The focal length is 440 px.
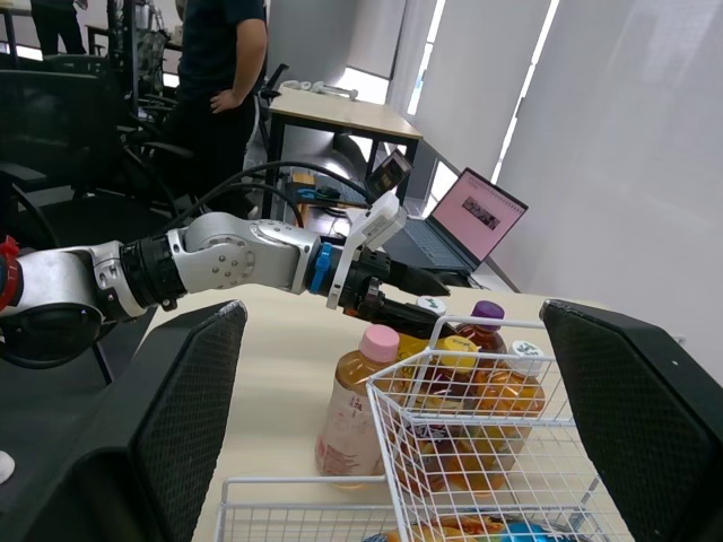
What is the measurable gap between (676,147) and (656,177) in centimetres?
6.3

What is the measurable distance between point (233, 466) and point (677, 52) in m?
1.06

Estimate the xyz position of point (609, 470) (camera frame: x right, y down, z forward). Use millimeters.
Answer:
(44, 34, 78)

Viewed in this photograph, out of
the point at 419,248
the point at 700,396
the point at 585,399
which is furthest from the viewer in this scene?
the point at 419,248

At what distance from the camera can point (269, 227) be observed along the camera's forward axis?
0.39m

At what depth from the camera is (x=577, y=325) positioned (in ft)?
0.29

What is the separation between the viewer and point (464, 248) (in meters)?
1.22

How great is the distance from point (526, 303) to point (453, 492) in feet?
1.48

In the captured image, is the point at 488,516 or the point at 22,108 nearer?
the point at 488,516

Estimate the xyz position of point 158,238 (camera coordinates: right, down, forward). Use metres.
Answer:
(-0.171, -0.032, 0.369)

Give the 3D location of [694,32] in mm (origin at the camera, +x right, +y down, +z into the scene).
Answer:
(630, -469, 829)

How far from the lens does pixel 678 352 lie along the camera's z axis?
2.74 inches

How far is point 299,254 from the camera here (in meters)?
0.39

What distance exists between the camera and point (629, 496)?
73 mm

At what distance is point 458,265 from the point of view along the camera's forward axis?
1.15m

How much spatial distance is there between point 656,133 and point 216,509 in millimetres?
1008

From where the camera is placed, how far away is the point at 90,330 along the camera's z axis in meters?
0.34

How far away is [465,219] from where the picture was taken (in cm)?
126.2

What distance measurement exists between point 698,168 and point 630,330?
0.94 m

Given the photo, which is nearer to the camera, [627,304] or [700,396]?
[700,396]

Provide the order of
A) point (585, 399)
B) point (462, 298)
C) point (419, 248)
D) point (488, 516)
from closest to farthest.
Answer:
point (585, 399) → point (488, 516) → point (462, 298) → point (419, 248)

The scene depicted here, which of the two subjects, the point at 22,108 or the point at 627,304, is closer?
the point at 627,304

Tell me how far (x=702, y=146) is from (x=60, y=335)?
1003 mm
